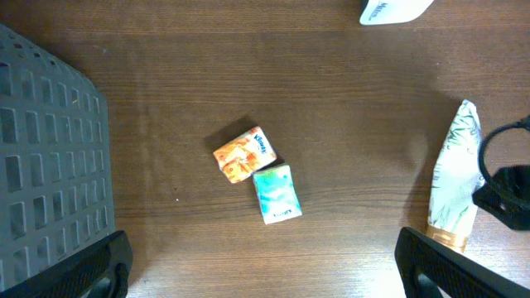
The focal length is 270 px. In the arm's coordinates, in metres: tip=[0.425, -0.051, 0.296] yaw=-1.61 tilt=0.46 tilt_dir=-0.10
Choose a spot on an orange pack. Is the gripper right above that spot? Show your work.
Orange pack: at (247, 153)
Going straight down, the gripper lands at: (258, 174)
Offset right in the image ≈ -0.016 m
Offset up in the image ≈ 0.028 m
Image right, in the arm's axes = (cos(yaw), sin(yaw)) = (cos(-1.61), sin(-1.61)) = (-0.039, -0.999)
Image up, in the arm's axes = (-sin(yaw), cos(yaw)) = (0.999, -0.039)
Move = offset right × image right + offset up × image up = -0.016 × (-0.039, -0.999) + 0.028 × (0.999, -0.039) = (0.029, 0.015) m
Target = tip + move = (0.425, -0.051) + (0.029, 0.015) = (0.454, -0.036) m
Distance to move = √(0.029² + 0.015²) = 0.033 m
Lined up (within 0.02 m)? 0.033 ≥ 0.02, so no
